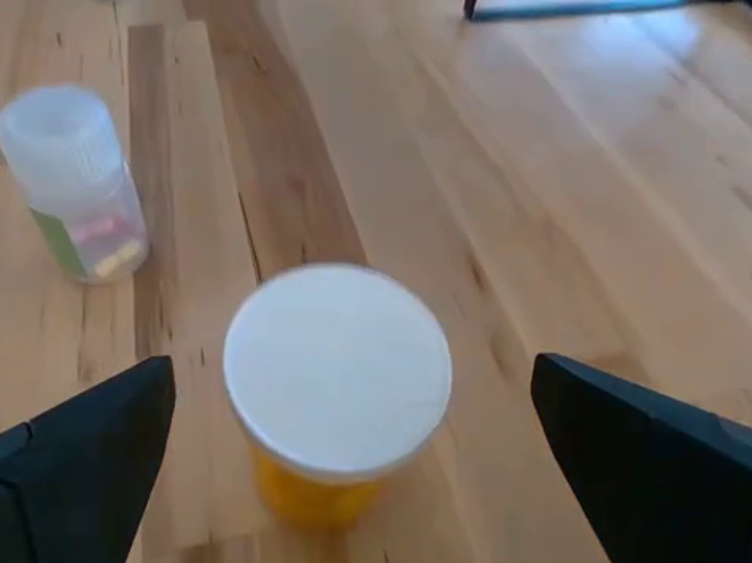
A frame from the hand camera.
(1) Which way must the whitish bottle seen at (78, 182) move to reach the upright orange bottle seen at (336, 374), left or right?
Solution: right
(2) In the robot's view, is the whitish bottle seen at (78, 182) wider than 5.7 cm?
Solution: no
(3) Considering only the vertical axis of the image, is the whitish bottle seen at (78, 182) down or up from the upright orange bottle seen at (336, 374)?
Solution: up
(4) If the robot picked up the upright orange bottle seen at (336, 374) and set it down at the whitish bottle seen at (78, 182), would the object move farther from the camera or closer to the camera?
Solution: farther
